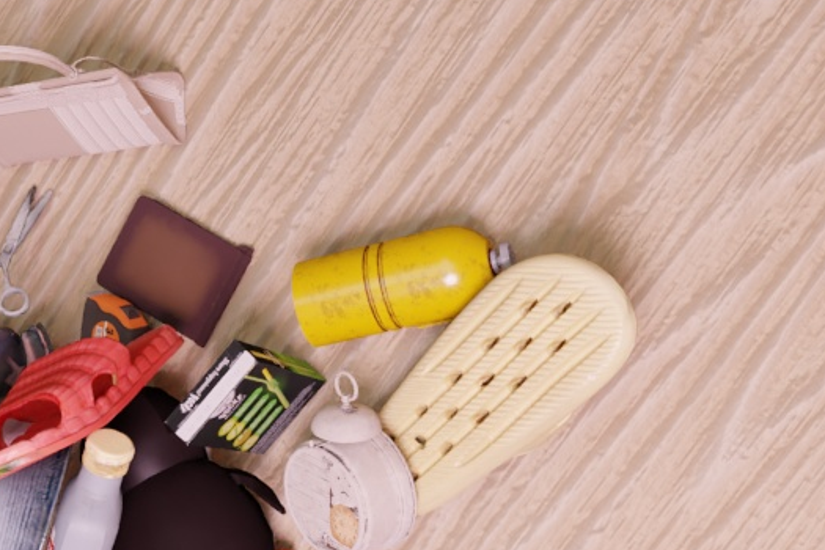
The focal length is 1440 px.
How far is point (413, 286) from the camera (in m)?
1.067
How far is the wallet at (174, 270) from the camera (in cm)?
121.2
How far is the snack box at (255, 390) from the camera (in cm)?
110.2
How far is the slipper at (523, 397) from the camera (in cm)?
106.9
